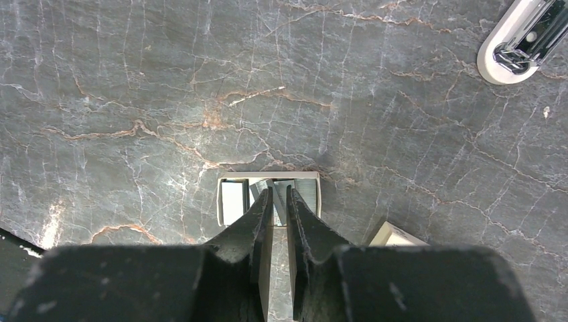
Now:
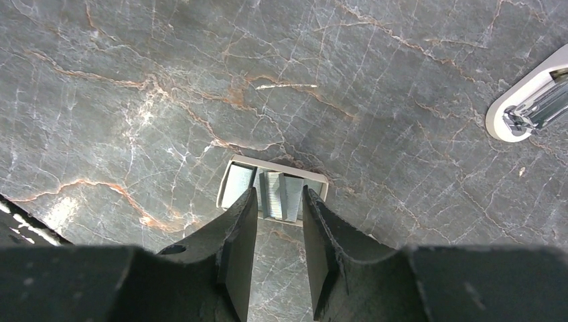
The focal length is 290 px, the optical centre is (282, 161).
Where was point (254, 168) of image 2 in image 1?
[245, 181]
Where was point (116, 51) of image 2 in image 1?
[105, 109]
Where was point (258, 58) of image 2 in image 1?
[223, 77]
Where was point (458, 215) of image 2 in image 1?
[482, 180]
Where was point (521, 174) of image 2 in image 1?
[547, 115]
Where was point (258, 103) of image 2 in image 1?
[234, 119]
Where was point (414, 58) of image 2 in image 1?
[374, 29]
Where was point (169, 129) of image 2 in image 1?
[164, 164]
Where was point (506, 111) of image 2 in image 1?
[496, 51]
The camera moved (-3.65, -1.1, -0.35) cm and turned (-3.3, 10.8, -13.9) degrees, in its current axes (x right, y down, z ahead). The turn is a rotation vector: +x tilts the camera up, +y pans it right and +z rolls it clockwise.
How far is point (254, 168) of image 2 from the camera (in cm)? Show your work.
Match in image 1: (245, 181)
Lens distortion: small
Corrected for the turn = (245, 181) rotated by (3.3, -10.8, 13.9) degrees = (186, 148)
Shift in x = 186 - 254 = -68 px
Pixels from centre = 186 - 282 = -96 px
Depth = (focal length * move right - pixels from centre * move ahead) / shift = (290 * (-3.65) - (-96) * (-0.35)) / (-68) = (-1058.5 - 33.6) / (-68) = -1092.1 / (-68) = 16.1 cm
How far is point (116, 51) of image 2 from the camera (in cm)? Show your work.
Match in image 1: (105, 109)
Lens distortion: small
Corrected for the turn = (105, 109) rotated by (3.3, -10.8, 13.9) degrees = (40, 27)
Shift in x = 40 - 116 = -76 px
Pixels from centre = 40 - 282 = -242 px
Depth = (focal length * move right - pixels from centre * move ahead) / shift = (290 * (-3.65) - (-242) * (-0.35)) / (-76) = (-1058.5 - 84.7) / (-76) = -1143.2 / (-76) = 15.0 cm
